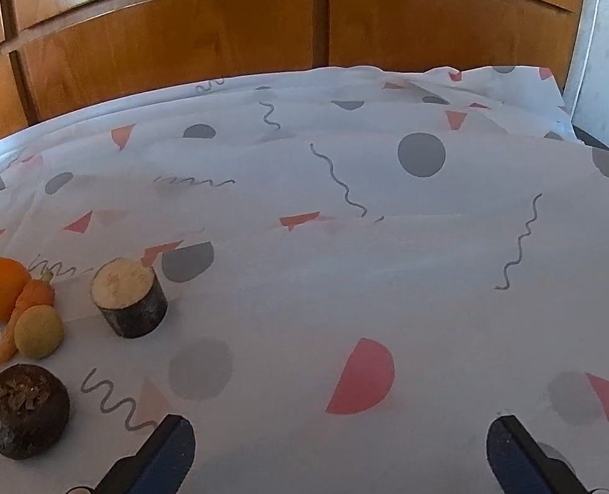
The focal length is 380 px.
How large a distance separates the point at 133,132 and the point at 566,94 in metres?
0.61

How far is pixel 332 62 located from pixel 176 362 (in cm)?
40.9

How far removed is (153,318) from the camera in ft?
0.55

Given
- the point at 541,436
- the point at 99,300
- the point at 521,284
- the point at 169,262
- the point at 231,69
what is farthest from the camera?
the point at 231,69

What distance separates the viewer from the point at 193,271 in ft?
0.65

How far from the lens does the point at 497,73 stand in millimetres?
359

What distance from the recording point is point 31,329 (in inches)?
5.99

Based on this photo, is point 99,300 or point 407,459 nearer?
point 407,459

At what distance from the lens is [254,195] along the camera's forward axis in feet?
0.85

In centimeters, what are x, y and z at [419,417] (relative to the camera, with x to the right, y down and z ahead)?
(4.3, 6.3, 12.7)

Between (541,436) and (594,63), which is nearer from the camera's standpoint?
(541,436)

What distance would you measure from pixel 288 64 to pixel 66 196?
295 millimetres

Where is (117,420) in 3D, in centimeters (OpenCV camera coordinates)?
(-7.9, 6.8, 13.1)

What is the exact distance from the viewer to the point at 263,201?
0.25 metres

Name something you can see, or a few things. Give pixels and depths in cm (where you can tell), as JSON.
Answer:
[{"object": "pale round fruit", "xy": [37, 332], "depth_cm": 15.3}, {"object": "small carrot", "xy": [4, 344]}]

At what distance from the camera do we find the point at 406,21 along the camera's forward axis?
15.99 inches

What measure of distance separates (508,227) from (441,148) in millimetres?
67

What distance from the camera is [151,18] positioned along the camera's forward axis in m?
0.36
